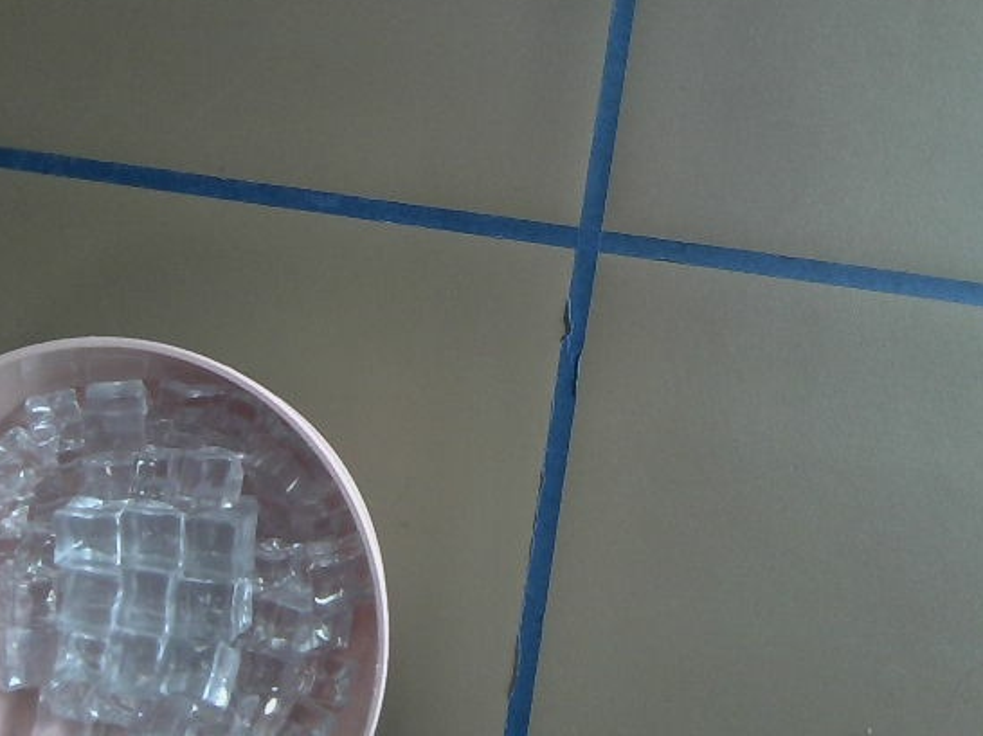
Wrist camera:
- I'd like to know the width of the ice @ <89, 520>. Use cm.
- About 2.5 centimetres
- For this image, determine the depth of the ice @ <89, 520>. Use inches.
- About 12.6 inches
